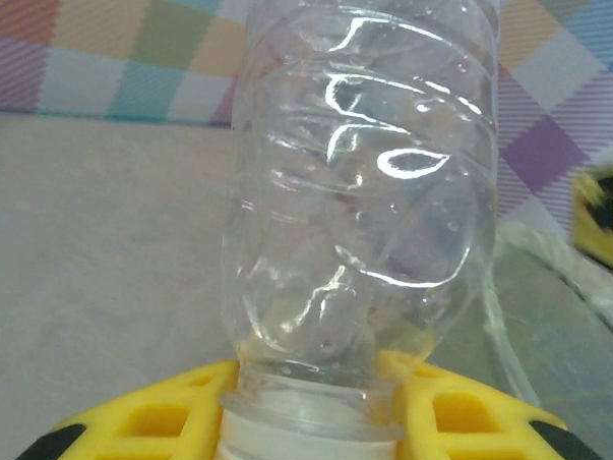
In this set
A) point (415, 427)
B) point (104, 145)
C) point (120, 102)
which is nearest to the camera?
point (415, 427)

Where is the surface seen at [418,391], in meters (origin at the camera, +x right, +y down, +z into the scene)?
(0.020, 0.029, 0.072)

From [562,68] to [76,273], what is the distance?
695 millimetres

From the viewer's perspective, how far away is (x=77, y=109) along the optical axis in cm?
50.6

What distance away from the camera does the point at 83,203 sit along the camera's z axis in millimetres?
427

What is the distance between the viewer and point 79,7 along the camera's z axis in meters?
0.407

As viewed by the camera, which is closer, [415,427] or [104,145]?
[415,427]

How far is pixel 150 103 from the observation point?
56.9cm

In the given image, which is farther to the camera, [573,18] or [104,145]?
[573,18]

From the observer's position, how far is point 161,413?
6.5 cm

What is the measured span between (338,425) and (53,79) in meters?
0.536

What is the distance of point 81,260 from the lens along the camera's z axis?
15.29 inches

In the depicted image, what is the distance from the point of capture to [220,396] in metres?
0.071

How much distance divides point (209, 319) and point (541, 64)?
0.604 metres

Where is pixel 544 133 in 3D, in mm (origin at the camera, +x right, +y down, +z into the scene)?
(367, -148, 616)

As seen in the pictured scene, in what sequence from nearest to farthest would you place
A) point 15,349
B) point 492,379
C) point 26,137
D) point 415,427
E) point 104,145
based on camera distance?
1. point 415,427
2. point 492,379
3. point 15,349
4. point 26,137
5. point 104,145

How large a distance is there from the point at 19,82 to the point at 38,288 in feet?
0.812

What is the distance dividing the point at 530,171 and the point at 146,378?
0.615m

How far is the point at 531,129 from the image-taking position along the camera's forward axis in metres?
0.626

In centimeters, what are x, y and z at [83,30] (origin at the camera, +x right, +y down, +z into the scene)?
(-24.4, -21.9, 42.8)

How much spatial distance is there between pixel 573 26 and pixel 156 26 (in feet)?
1.897

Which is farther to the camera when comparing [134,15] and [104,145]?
[104,145]

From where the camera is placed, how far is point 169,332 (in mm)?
401
